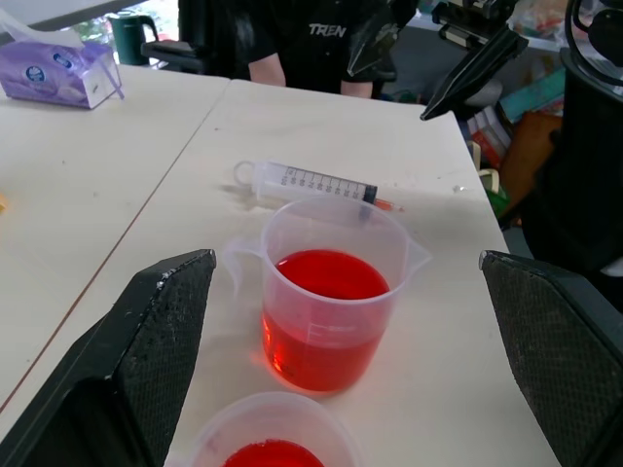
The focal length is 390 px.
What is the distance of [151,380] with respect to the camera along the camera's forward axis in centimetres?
6.5

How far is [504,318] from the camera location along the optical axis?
89 mm

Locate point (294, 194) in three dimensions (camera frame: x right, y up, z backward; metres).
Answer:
(-0.018, 0.045, -0.410)

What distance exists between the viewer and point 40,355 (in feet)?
0.875

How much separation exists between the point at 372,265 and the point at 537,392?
0.651 ft

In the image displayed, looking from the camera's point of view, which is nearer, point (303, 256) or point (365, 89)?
point (303, 256)

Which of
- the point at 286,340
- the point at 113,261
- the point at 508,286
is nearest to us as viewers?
the point at 508,286

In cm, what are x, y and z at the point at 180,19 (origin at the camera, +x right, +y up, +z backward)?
(-37.5, 62.0, -108.2)

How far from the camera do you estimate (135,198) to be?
0.404m

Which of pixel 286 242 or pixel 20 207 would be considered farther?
pixel 20 207

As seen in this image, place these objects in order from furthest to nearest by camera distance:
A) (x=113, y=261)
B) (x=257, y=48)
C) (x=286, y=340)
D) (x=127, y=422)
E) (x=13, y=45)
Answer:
1. (x=257, y=48)
2. (x=13, y=45)
3. (x=113, y=261)
4. (x=286, y=340)
5. (x=127, y=422)

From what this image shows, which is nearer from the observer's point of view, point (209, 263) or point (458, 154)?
point (209, 263)

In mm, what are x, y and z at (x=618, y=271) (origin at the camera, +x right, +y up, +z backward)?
(635, -74, -783)

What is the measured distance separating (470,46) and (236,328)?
0.277 m

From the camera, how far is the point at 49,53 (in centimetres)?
49.7

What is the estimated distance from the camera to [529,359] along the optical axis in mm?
78

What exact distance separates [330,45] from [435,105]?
2.232 ft

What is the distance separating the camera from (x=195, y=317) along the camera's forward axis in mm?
86

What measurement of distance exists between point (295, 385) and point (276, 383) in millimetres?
13

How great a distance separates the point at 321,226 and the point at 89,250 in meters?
0.219

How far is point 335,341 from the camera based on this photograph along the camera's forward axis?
0.227 meters

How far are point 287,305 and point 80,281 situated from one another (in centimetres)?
20.5

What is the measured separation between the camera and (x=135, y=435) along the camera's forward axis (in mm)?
61
